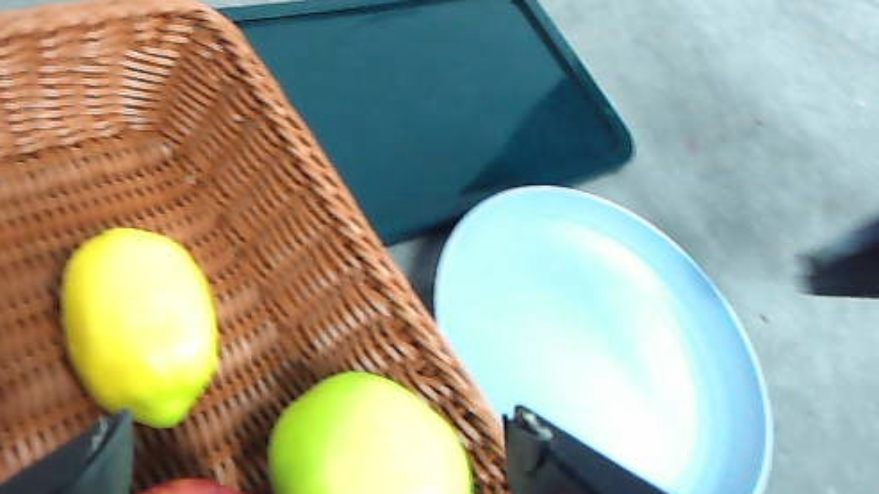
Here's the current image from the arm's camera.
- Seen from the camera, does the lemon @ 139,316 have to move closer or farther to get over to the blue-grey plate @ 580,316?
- Farther.
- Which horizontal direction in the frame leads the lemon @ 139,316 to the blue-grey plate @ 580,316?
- Right.
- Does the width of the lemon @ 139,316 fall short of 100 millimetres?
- Yes.
